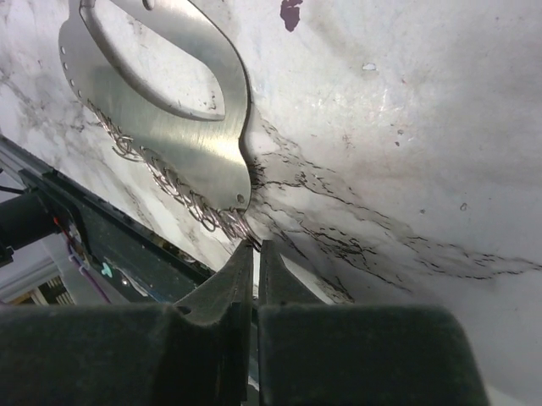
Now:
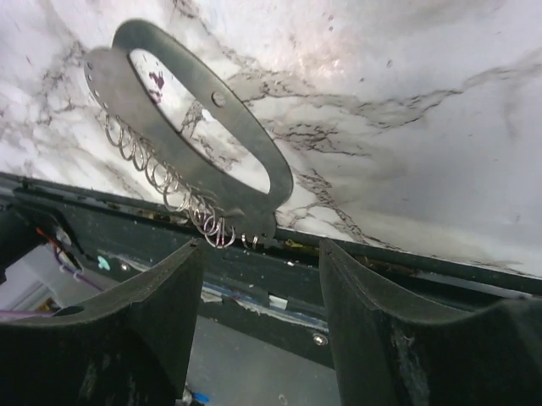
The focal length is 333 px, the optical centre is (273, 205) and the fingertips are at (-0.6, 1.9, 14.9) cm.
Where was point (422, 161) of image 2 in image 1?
[475, 325]
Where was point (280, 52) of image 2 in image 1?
[329, 148]
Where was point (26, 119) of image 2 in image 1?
[62, 120]
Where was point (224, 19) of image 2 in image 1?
[272, 92]
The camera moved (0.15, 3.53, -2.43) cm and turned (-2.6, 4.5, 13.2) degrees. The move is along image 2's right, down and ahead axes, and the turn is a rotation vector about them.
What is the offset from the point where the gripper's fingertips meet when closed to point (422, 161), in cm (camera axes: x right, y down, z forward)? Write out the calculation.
Same point in image 1: (475, 325)
Lens distortion: small
Corrected for the turn = (475, 325) rotated by (2.6, -4.5, -13.2) degrees = (458, 260)
Shift in y = 260 − 161 = 99 px
Pixels from centre = 260 − 205 = 55 px
Depth = (focal length × move down − pixels from centre × move ahead) / shift = (333 × 3.53 − 55 × (-2.43)) / 99 = (1175.49 − (-133.65)) / 99 = 1309.14 / 99 = 13.2 cm
Right of the camera = (x − centre x) × depth / focal length = (422 − 273) × 13.2 / 333 = 5.9 cm
Down from the camera = (y − centre y) × depth / focal length = (161 − 205) × 13.2 / 333 = -1.7 cm
Offset = (right, down, depth) − fingertips = (5.9, -1.7, 13.2) − (-0.6, 1.9, 14.9) = (6.5, -3.6, -1.7) cm
If I closed now, would that point be between the fingertips? no
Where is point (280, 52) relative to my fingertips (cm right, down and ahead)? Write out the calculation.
Same point in image 1: (329, 148)
Lens distortion: small
Corrected for the turn = (329, 148) rotated by (2.6, -4.5, -13.2) degrees = (287, 125)
Shift in y = 125 − 52 = 73 px
Pixels from centre = 125 − 205 = -80 px
Depth = (focal length × move down − pixels from centre × move ahead) / shift = (333 × 3.53 − (-80) × (-2.43)) / 73 = (1175.49 − 194.4) / 73 = 981.09 / 73 = 13.4 cm
Right of the camera = (x − centre x) × depth / focal length = (280 − 273) × 13.4 / 333 = 0.3 cm
Down from the camera = (y − centre y) × depth / focal length = (52 − 205) × 13.4 / 333 = -6.2 cm
Offset = (right, down, depth) − fingertips = (0.3, -6.2, 13.4) − (-0.6, 1.9, 14.9) = (0.9, -8.1, -1.5) cm
If I closed now, would that point be between the fingertips? no
